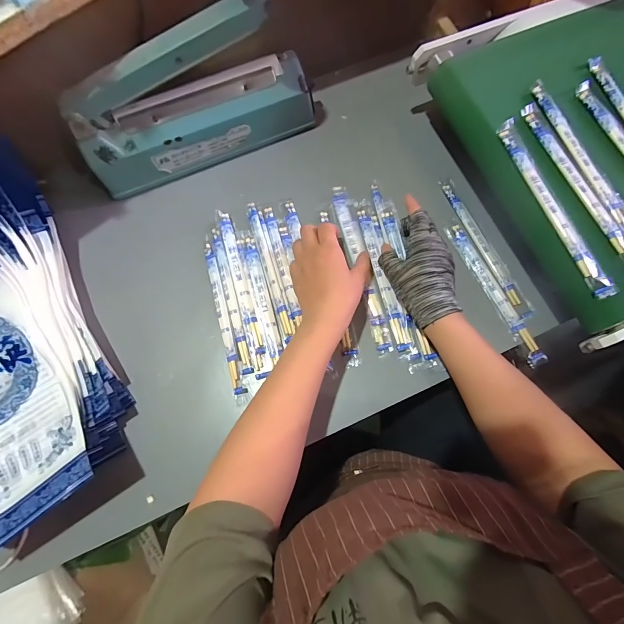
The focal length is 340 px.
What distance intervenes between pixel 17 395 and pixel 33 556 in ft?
0.61

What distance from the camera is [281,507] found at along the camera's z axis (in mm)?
310

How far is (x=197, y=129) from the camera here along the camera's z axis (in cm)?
47.4

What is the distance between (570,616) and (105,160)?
606 millimetres

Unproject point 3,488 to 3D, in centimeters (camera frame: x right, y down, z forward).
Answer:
(-31.6, 18.4, 38.3)

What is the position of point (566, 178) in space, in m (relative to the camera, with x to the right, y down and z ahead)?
(0.286, -0.148, 0.364)

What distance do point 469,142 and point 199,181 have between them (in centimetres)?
38.9

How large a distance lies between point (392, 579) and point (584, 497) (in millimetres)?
185

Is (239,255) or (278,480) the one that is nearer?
(278,480)

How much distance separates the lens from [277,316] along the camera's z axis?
44.3cm

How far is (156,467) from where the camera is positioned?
426 millimetres

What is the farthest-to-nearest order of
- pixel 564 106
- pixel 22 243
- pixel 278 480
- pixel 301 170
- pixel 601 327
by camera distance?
1. pixel 301 170
2. pixel 22 243
3. pixel 564 106
4. pixel 601 327
5. pixel 278 480

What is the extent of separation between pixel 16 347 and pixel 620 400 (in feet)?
3.14

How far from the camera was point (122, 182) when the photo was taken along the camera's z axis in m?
0.49

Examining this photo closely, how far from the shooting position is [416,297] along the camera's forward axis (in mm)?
385

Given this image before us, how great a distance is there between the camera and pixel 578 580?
18.5 cm

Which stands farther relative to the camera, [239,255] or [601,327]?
[239,255]

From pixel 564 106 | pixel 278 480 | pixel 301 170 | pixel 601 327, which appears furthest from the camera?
pixel 301 170

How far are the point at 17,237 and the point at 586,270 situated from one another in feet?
2.10

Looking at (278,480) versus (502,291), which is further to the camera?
(502,291)

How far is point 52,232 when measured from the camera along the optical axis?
1.558 feet

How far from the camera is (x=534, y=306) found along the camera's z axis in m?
0.41

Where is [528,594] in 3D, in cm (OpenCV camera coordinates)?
(12.7, 16.4, 18.4)
